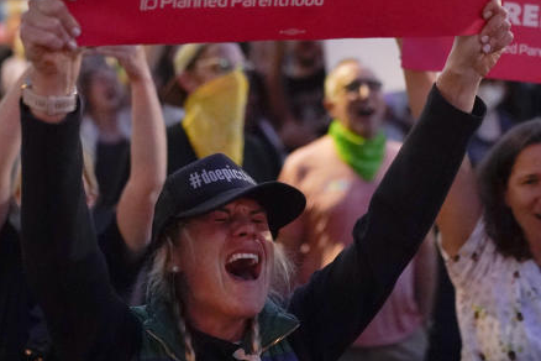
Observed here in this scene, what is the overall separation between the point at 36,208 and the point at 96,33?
36 cm

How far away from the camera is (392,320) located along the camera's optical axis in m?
6.05

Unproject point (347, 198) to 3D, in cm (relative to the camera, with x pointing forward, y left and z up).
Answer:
(605, -34, -8)

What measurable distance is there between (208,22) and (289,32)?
0.20m

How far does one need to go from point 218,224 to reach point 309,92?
633cm

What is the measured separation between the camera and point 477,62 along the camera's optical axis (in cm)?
300

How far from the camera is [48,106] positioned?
253 centimetres

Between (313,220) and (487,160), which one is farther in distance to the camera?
(313,220)

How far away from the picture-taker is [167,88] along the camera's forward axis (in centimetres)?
719

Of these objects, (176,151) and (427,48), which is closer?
(427,48)

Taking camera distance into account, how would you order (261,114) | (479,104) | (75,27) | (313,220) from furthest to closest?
(261,114) → (313,220) → (479,104) → (75,27)

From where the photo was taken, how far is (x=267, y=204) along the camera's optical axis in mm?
3018

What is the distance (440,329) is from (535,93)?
8.38 feet

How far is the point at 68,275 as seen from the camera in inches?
106

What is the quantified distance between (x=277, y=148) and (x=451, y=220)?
3536mm

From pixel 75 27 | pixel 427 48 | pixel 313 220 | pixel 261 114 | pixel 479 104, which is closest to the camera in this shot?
pixel 75 27

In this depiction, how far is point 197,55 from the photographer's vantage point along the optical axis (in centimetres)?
674

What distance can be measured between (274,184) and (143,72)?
123cm

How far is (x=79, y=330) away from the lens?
9.02 ft

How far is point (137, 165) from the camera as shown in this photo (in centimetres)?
409

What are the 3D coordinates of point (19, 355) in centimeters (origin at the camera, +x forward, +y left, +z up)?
(403, 74, -52)

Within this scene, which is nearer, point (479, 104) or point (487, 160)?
point (479, 104)

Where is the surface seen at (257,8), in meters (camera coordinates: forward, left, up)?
(2.89, 0.03, 0.37)
